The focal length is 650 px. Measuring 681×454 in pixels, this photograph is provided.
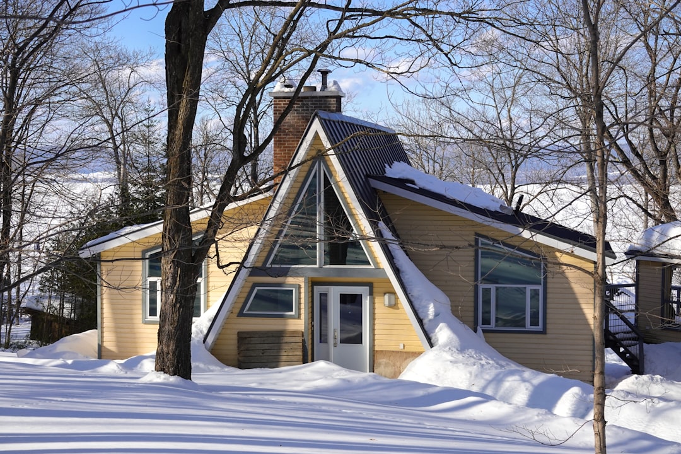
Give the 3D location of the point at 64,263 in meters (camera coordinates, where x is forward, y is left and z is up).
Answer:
(8.67, 3.67, -0.49)

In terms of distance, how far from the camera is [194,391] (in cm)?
819

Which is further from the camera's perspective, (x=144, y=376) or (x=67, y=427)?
(x=144, y=376)

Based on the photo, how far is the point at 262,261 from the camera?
13.7 meters

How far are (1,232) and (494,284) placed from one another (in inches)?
405

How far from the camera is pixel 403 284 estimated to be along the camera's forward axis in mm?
13320

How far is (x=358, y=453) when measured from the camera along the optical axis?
5.79 metres

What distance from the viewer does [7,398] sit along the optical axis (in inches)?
262

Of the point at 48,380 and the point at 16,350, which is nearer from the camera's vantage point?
the point at 48,380

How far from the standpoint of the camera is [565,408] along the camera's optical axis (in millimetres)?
10969

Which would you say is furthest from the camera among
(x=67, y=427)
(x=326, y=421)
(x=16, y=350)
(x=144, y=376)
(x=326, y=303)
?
(x=16, y=350)

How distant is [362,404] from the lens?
8.84 m

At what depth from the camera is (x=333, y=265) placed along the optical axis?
45.3ft

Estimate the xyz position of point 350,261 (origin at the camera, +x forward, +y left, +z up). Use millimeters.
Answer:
(13711, -219, -722)

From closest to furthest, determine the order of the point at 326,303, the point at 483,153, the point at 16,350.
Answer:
the point at 326,303, the point at 16,350, the point at 483,153

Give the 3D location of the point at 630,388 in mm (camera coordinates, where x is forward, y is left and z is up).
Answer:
(14641, -6517, -3616)

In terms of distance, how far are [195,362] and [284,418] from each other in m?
6.99

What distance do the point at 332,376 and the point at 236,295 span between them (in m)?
3.33

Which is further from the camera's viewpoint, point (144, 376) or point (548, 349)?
point (548, 349)

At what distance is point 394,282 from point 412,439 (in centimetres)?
662

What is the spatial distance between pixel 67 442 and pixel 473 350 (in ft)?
30.5

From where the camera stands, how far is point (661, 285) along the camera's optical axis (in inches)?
779

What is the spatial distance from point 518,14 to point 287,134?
21.7 ft
